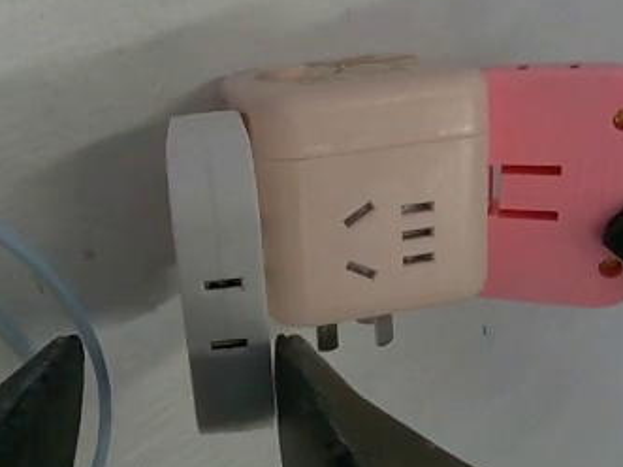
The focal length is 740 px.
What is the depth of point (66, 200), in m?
0.193
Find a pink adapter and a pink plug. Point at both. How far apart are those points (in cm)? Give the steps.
Pink adapter: pixel (420, 181), depth: about 17.0 cm
Pink plug: pixel (578, 132), depth: about 18.8 cm
Offset across the image: about 4.8 cm
Depth offset = 18.8 - 17.0 = 1.8 cm
Distance = sqrt(offset across the image^2 + depth offset^2) = sqrt(4.8^2 + 1.8^2) = 5.1 cm
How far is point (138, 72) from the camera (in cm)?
19.8
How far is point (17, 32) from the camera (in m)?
0.180
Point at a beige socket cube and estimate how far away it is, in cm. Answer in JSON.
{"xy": [369, 147], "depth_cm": 16.6}
